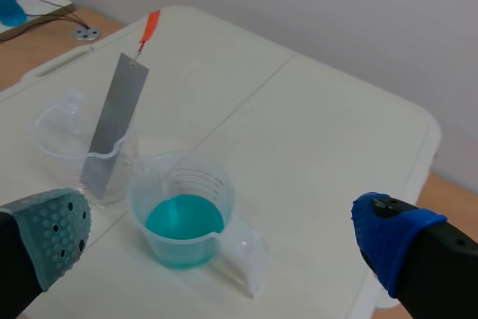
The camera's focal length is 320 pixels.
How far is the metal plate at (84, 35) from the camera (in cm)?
86.9
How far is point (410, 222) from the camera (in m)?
0.09
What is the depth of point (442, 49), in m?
0.58
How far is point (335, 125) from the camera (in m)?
0.48
